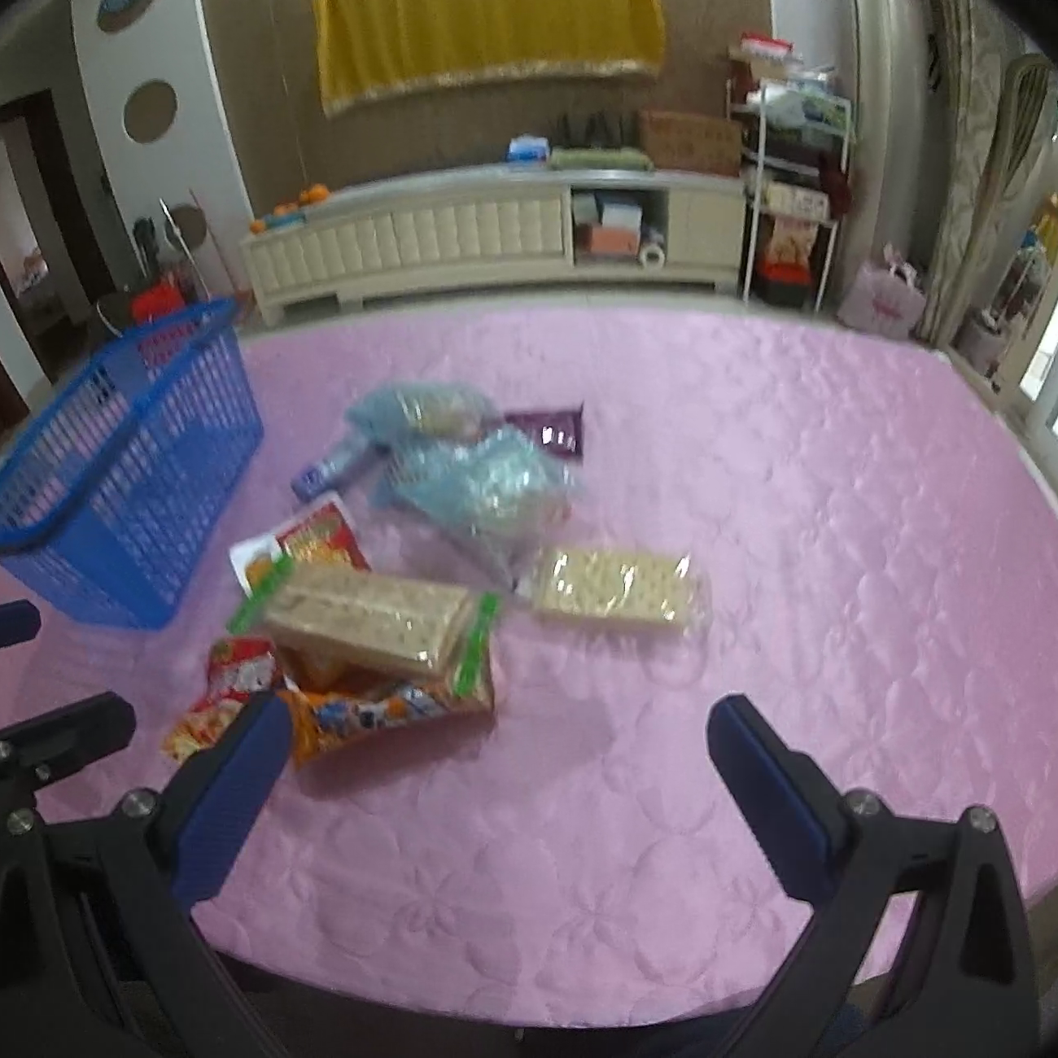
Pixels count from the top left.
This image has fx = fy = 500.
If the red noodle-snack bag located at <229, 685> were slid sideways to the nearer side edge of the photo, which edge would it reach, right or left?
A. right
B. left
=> B
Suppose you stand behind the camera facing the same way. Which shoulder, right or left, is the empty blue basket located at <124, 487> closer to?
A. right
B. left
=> B
